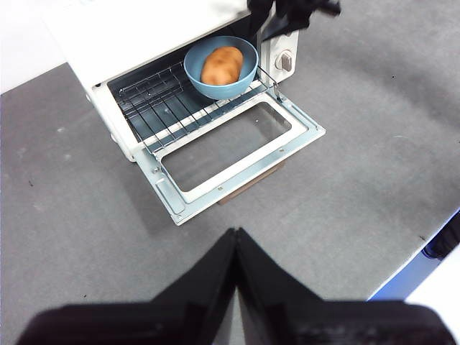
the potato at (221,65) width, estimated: 6.4 centimetres
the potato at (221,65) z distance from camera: 52.0 centimetres
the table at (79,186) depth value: 57.2 centimetres
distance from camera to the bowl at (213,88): 50.9 centimetres
